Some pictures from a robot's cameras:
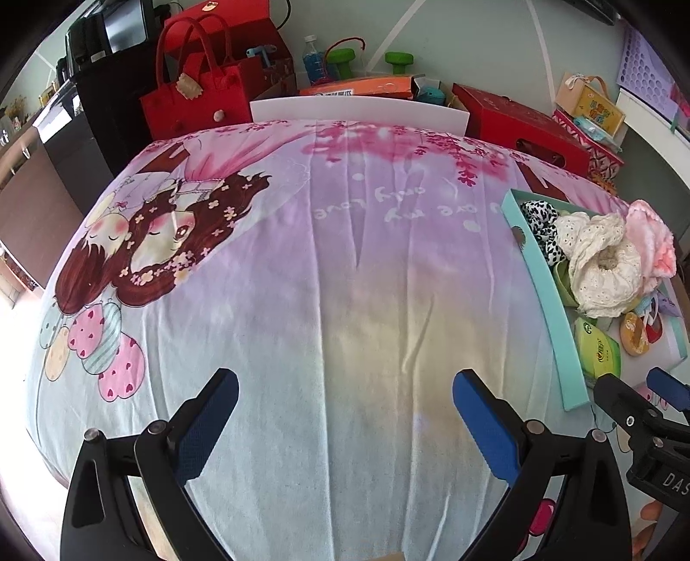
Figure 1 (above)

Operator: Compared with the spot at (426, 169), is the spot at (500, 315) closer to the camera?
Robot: Yes.
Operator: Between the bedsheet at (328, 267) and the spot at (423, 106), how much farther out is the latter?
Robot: 15.6 centimeters, approximately.
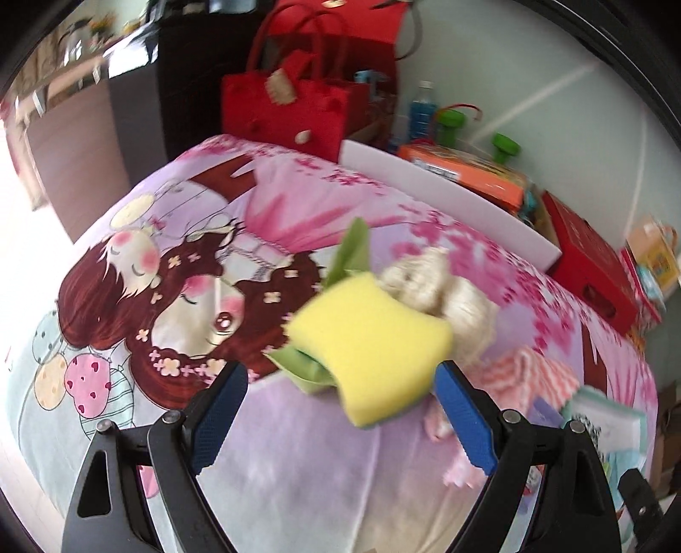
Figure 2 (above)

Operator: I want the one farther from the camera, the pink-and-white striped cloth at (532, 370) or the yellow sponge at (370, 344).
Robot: The pink-and-white striped cloth is further away.
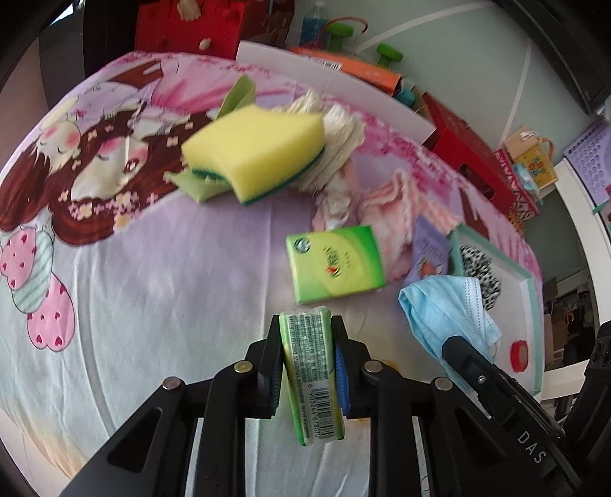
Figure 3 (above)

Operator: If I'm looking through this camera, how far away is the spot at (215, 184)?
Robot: I'd say 16.3 centimeters.
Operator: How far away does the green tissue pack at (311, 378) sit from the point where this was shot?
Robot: 9.6 centimeters.
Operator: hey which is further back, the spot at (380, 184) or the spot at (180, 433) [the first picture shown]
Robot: I think the spot at (380, 184).
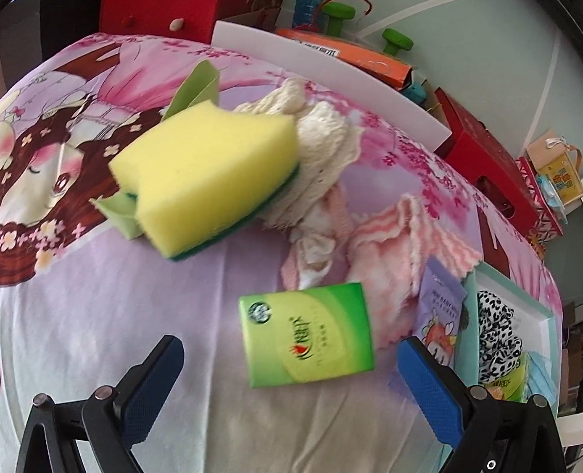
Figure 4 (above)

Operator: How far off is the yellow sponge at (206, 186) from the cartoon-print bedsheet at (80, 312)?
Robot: Approximately 10.6 centimeters.
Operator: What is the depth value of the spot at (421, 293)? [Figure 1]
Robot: 19.7 centimeters.
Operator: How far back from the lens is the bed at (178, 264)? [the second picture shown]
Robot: It's 22.0 centimeters away.
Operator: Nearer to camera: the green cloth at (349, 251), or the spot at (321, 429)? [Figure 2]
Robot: That would be the spot at (321, 429).
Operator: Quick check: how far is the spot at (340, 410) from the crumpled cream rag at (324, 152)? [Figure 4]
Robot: Roughly 14.9 centimeters.
